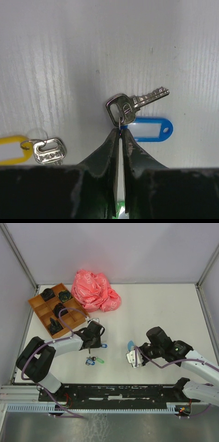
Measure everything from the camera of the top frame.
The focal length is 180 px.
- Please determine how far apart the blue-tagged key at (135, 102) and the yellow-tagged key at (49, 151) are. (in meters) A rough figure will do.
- ~0.08 m.
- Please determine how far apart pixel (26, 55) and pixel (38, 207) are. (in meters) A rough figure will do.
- ~0.12 m.
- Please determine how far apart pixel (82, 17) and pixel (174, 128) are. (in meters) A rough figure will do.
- ~0.11 m.
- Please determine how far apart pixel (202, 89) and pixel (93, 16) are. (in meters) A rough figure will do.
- ~0.10 m.
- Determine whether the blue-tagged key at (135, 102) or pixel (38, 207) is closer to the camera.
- Pixel (38, 207).
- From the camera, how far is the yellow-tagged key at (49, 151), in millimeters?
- ~148 mm.
